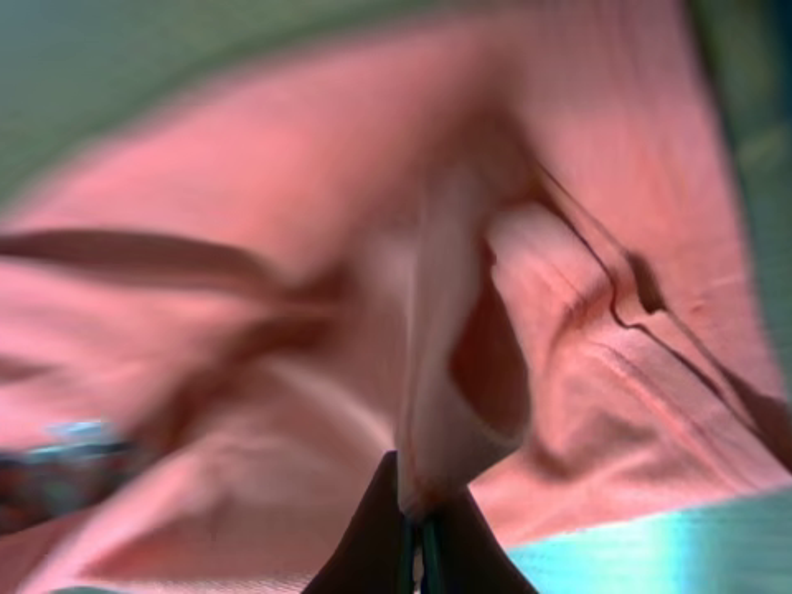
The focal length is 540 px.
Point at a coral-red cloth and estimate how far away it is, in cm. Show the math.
Position in the image: (396, 249)
Edges: (254, 64), (349, 513)
Span in the image = sqrt((349 - 254)^2 + (513 - 64)^2) = 459 px
Physical span: about 19.1 cm
Distance = focal length * physical span / span in the image = 540 * 19.1 / 459 = 22.5 cm
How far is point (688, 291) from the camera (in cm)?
18.3
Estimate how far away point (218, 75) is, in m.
0.210
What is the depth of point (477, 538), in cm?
6.3
